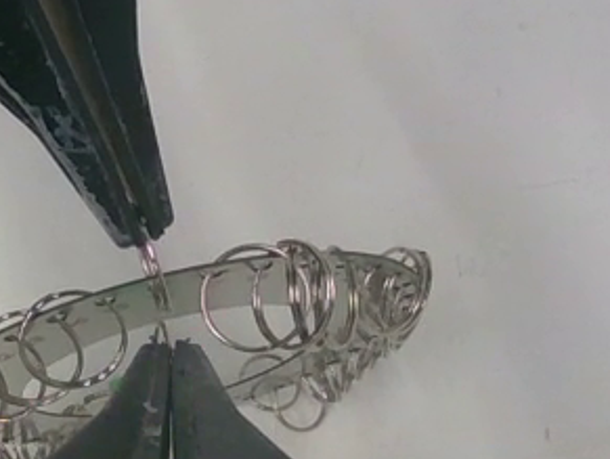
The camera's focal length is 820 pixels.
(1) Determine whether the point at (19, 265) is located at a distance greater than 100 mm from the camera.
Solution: yes
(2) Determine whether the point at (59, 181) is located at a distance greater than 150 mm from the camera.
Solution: yes
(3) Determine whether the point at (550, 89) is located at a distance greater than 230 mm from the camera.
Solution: yes
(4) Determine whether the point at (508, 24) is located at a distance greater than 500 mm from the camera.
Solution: no
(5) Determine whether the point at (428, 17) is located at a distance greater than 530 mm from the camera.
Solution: no
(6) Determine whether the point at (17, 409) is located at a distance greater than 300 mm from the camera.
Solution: no
